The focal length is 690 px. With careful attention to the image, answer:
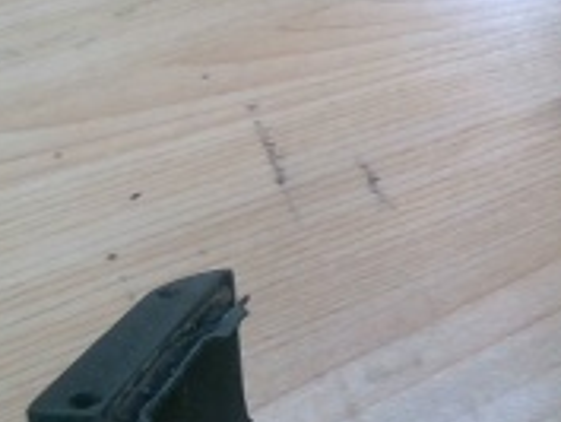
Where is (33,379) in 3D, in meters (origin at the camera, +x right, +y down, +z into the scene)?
(-0.053, 0.037, 0.162)

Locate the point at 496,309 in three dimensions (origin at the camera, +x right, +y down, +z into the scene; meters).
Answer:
(0.049, 0.022, 0.149)

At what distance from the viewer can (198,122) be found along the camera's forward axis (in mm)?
196

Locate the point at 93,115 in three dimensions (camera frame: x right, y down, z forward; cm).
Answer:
(-4.9, -2.5, 20.4)

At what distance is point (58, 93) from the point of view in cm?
21.1

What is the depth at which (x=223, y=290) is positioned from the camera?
0.094 meters

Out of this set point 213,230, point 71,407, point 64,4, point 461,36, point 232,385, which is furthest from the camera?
point 64,4

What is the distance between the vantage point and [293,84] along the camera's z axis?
0.199 metres

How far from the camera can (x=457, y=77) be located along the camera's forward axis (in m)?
0.191

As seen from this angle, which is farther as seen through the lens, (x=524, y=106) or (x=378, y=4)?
(x=378, y=4)

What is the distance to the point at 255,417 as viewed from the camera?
147mm

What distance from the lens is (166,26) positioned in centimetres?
22.1

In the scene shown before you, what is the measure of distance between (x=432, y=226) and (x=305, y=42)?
2.91 inches

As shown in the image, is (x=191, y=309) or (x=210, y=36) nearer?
(x=191, y=309)

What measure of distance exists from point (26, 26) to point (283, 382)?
143 mm

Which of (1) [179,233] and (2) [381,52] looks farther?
(2) [381,52]

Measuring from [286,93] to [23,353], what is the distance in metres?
0.093

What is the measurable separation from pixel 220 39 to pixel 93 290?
3.34 inches

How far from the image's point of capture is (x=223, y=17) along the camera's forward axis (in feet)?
0.721

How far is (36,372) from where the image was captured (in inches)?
6.39

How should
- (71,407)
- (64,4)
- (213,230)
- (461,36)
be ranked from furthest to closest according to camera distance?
(64,4)
(461,36)
(213,230)
(71,407)

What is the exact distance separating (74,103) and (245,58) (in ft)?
0.159

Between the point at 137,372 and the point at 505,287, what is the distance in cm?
10.2
